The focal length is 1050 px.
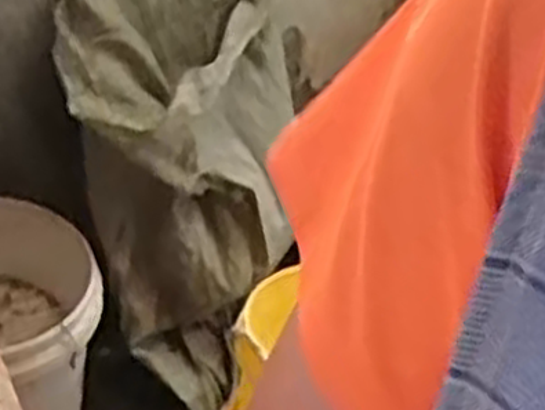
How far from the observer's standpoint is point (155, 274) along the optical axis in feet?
4.85

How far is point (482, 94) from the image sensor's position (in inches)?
9.48

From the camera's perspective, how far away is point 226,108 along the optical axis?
145.8cm

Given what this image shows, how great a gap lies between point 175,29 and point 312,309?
1247 mm

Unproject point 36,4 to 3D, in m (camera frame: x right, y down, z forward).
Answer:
(-0.313, -0.266, 1.402)

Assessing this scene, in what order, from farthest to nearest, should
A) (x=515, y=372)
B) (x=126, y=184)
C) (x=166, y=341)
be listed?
(x=166, y=341) > (x=126, y=184) > (x=515, y=372)

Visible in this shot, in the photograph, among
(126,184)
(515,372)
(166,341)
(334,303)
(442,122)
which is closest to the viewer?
(515,372)

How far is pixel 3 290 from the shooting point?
1.56m

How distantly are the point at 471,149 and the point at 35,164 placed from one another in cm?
133.9

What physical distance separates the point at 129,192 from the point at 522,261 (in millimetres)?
1211

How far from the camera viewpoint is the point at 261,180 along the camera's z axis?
150.0cm

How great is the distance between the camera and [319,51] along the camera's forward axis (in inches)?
66.61

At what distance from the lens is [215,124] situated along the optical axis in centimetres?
145.1

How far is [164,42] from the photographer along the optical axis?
152.4cm

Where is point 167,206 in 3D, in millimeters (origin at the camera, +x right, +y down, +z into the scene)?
(-143, 2, 1433)

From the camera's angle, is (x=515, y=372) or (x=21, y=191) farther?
(x=21, y=191)

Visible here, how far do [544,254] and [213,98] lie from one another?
1238 millimetres

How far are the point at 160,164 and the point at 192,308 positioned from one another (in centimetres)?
23.4

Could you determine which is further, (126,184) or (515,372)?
(126,184)

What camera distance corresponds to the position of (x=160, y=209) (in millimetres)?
1435

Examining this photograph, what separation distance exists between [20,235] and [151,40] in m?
0.34

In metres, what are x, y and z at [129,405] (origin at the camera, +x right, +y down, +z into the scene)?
(-0.211, 0.295, 1.549)

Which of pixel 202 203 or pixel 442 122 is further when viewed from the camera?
pixel 202 203
